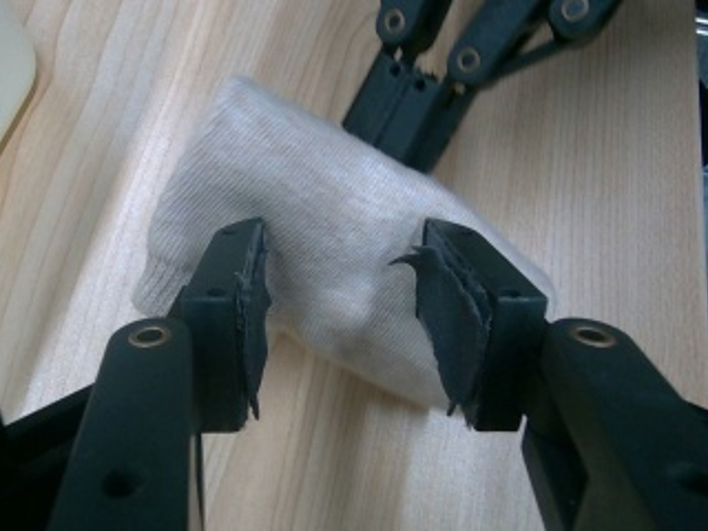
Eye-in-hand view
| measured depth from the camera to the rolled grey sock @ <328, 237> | 9.1cm |
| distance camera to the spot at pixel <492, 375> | 7.6cm |
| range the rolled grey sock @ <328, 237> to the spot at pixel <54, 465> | 5.6cm |
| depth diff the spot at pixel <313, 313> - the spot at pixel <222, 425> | 2.2cm |
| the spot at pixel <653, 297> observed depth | 15.5cm |
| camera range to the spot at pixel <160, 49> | 16.8cm |
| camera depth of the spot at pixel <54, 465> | 6.0cm |
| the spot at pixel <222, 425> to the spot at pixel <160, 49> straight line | 14.8cm |
